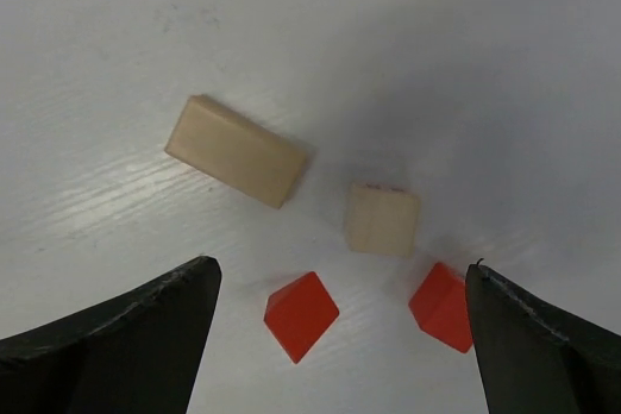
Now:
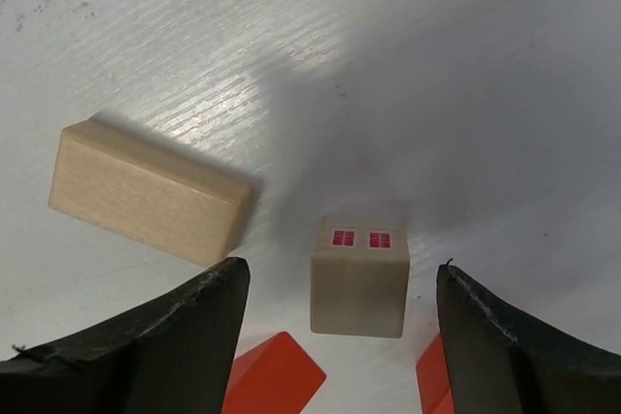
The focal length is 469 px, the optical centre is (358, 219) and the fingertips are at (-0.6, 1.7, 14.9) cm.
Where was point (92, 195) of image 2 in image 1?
[200, 145]
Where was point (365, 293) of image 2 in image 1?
[387, 224]
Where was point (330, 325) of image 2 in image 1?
[361, 246]
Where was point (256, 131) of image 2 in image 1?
[316, 114]
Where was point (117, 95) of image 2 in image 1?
[224, 81]
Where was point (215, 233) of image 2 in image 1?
[283, 182]
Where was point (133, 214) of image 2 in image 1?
[227, 162]
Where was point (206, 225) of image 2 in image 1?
[278, 175]
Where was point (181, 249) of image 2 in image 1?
[256, 193]
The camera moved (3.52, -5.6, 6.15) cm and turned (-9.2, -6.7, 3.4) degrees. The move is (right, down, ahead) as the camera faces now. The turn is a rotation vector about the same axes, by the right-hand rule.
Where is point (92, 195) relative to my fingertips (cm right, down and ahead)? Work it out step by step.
Match in image 1: (200, 145)
Lens distortion: small
Corrected for the turn = (200, 145) rotated by (9.2, 6.7, -3.4) degrees = (248, 77)
Disparity in x = 248 - 92 = 156 px
Pixels from centre = 248 - 358 = -110 px
Depth = (focal length * move right - pixels from centre * move ahead) / disparity = (469 * 3.52 - (-110) * 6.15) / 156 = (1650.88 - (-676.5)) / 156 = 2327.38 / 156 = 14.9 cm
Right of the camera = (x - centre x) * depth / focal length = (92 - 358) * 14.9 / 469 = -8.5 cm
Down from the camera = (y - centre y) * depth / focal length = (195 - 219) * 14.9 / 469 = -0.8 cm
Offset = (right, down, depth) - fingertips = (-8.5, -0.8, 14.9) - (-0.6, 1.7, 14.9) = (-7.9, -2.5, 0.0) cm
Is that point where the fingertips would close? no
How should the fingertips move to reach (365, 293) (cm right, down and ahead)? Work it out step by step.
Match in image 1: (387, 224)
Lens distortion: small
Corrected for the turn = (387, 224) rotated by (9.2, 6.7, -3.4) degrees = (441, 144)
Disparity in y = 144 - 293 = -149 px
Pixels from centre = 144 - 219 = -75 px
Depth = (focal length * move down - pixels from centre * move ahead) / disparity = (469 * (-5.6) - (-75) * 6.15) / (-149) = (-2626.4 - (-461.25)) / (-149) = -2165.15 / (-149) = 14.5 cm
Right of the camera = (x - centre x) * depth / focal length = (365 - 358) * 14.5 / 469 = 0.2 cm
Down from the camera = (y - centre y) * depth / focal length = (293 - 219) * 14.5 / 469 = 2.3 cm
Offset = (right, down, depth) - fingertips = (0.2, 2.3, 14.5) - (-0.6, 1.7, 14.9) = (0.8, 0.6, -0.4) cm
Is that point where the fingertips would close? yes
